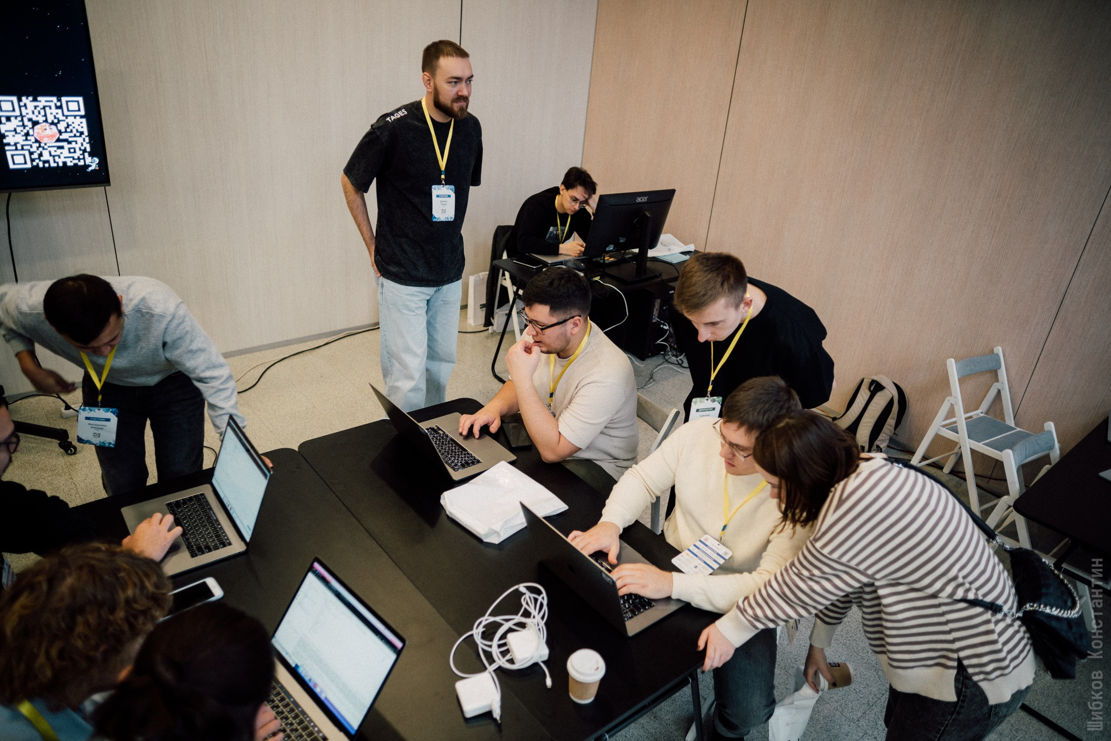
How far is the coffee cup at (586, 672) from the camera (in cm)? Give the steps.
Endpoints: (586, 648), (586, 703)
Physical size ~ 12.0 cm
Size in the image = 703 - 648 = 55 px
Focal length ~ 740 px
Distance = focal length * physical size / size in the image = 740 * 12.0 / 55 = 161.5 cm
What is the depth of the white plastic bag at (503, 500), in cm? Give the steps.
Endpoints: (441, 497), (567, 508)
Physical size ~ 37.9 cm
Size in the image = sqrt((567 - 441)**2 + (508 - 497)**2) = 126 px
Distance = focal length * physical size / size in the image = 740 * 37.9 / 126 = 222.6 cm
